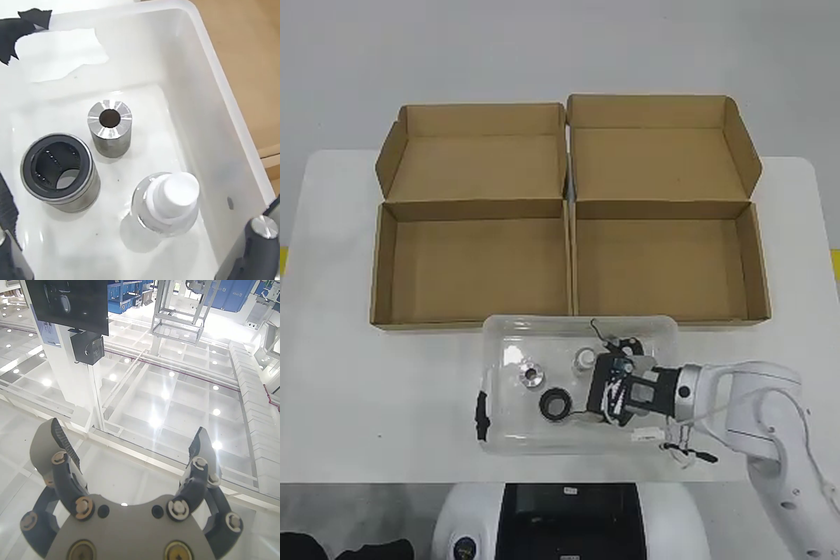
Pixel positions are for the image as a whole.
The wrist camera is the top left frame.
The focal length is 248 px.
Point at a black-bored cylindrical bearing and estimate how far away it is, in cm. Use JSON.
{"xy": [60, 173], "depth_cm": 22.7}
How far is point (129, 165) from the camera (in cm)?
25.1
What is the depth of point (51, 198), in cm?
16.9
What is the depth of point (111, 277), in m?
0.215
